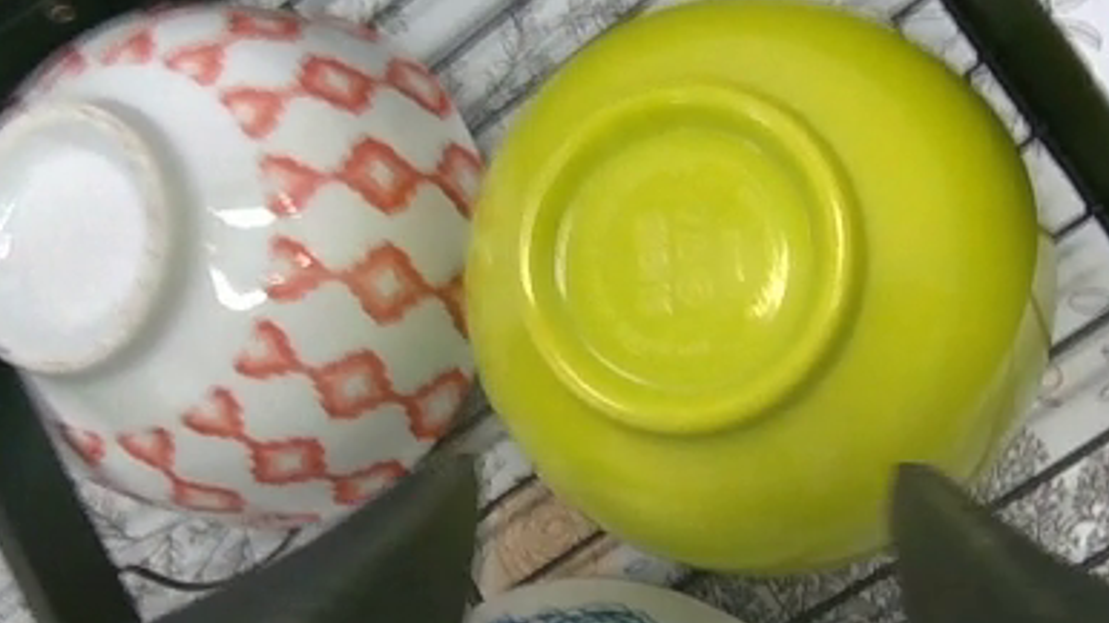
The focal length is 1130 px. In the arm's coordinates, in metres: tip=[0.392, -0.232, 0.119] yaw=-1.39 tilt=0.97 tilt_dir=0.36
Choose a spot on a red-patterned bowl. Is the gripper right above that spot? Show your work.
Red-patterned bowl: pixel (208, 216)
Spot straight below the gripper: (716, 479)
Error right in the image ≈ -0.094 m
Error up in the image ≈ 0.045 m
Image right, in the arm's axes = (cos(yaw), sin(yaw)) = (cos(-1.39), sin(-1.39)) = (0.180, -0.984)
Image up, in the arm's axes = (-sin(yaw), cos(yaw)) = (0.984, 0.180)
Move = error right × image right + error up × image up = -0.094 × (0.180, -0.984) + 0.045 × (0.984, 0.180) = (0.027, 0.101) m
New position = tip + move = (0.392, -0.232) + (0.027, 0.101) = (0.419, -0.131) m
Distance to move = √(0.027² + 0.101²) = 0.105 m
Lined up (within 0.02 m)? 0.105 ≥ 0.02, so no
